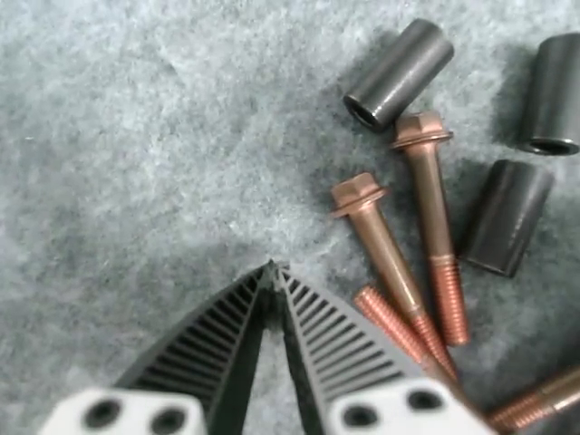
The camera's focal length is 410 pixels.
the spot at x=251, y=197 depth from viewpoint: 141 mm.
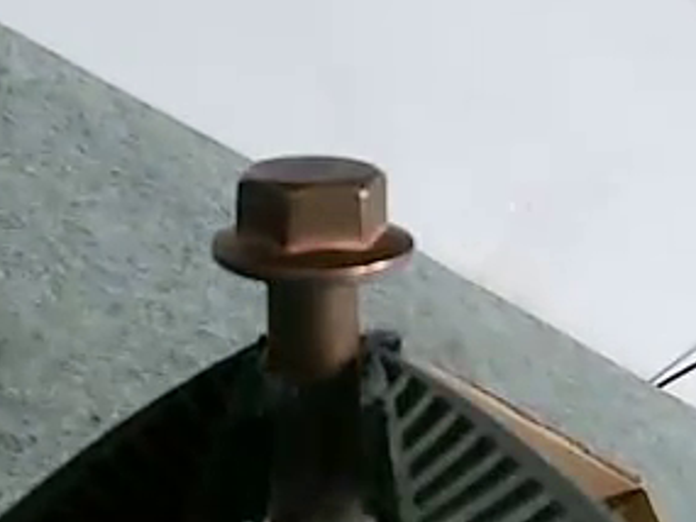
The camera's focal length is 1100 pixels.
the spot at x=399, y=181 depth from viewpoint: 577 mm.
